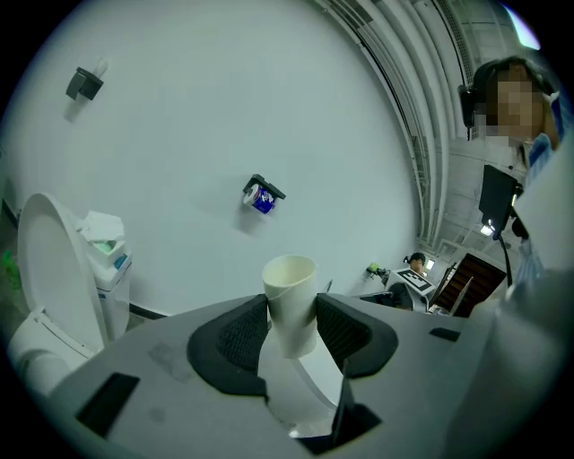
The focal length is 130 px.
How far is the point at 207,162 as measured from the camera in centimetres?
50.0

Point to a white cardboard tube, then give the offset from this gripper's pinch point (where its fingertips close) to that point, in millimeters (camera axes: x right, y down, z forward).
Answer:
(290,295), offset (-8, -3, -14)

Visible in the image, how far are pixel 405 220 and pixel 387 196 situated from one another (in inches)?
42.49

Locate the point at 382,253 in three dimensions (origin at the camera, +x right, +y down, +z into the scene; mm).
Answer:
(1353, 349, 1736)

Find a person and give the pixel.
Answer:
(517,106)

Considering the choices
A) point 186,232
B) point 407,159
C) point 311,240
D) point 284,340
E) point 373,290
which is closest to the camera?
point 284,340

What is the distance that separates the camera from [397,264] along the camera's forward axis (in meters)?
2.525

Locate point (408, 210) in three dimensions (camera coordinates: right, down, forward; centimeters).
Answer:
(197.7, -31.9, 181.9)

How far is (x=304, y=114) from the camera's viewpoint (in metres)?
0.610

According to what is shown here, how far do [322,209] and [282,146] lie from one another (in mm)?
468

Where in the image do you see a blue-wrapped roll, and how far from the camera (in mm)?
[263, 197], 547 mm

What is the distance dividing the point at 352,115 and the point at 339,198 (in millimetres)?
627

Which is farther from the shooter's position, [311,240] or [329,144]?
[311,240]

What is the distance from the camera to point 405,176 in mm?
1420

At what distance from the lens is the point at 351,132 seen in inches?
31.18

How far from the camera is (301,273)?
11.2 cm

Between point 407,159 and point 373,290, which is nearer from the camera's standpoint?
point 407,159

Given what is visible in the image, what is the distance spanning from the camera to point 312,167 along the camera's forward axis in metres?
0.749

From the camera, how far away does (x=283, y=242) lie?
0.831m

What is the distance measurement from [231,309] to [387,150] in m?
1.624
